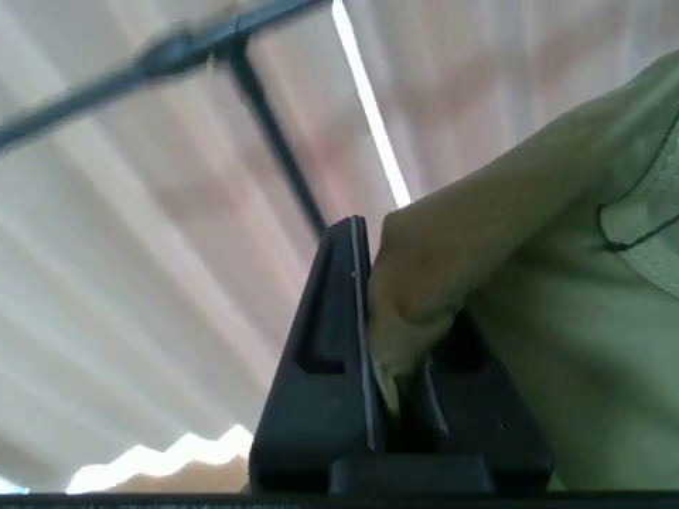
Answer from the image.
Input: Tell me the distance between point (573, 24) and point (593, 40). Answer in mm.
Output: 43 mm
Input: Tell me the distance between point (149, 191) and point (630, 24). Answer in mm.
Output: 761 mm
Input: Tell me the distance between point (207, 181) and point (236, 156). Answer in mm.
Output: 67 mm
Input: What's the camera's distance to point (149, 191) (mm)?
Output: 737 mm
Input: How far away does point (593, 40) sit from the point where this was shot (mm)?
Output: 650 mm
